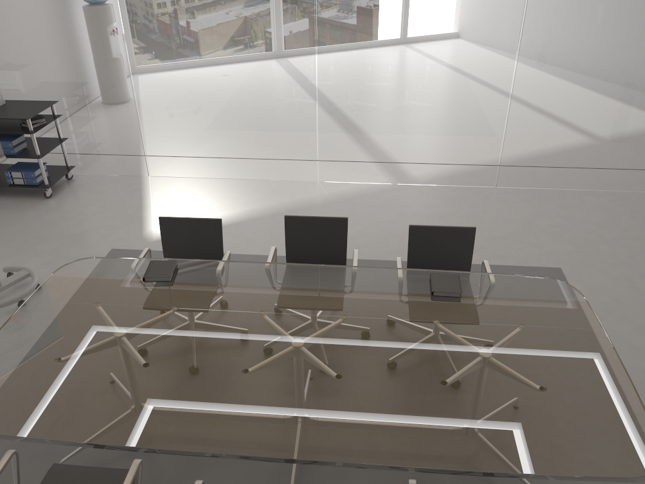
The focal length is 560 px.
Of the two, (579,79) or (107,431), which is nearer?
(107,431)

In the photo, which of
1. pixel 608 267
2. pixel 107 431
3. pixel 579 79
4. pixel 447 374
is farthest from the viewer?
pixel 579 79

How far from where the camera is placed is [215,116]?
227 inches

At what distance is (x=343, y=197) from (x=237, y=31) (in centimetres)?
189

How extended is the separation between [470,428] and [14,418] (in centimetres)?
189

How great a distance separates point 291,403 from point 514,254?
300cm

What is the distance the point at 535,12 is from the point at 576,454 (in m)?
4.12

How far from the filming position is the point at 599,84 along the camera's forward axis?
17.2ft

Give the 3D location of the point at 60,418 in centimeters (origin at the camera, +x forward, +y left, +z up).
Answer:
(234, 110, -74)

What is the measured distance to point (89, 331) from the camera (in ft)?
9.22

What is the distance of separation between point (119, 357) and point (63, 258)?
2480 mm

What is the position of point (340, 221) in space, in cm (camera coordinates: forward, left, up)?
(366, -12, 13)

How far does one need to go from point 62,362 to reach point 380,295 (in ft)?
5.31

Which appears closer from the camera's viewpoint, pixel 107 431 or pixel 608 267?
pixel 107 431

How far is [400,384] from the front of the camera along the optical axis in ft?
8.15

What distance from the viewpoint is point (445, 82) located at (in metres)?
5.36

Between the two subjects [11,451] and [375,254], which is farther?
[375,254]

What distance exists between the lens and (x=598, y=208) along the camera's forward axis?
5454mm

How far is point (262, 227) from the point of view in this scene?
5.19 m

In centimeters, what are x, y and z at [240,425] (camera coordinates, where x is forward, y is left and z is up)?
(230, 34, -75)

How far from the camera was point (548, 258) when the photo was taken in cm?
469

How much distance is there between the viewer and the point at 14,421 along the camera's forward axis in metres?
2.32

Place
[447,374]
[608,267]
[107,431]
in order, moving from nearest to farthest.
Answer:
[107,431] < [447,374] < [608,267]
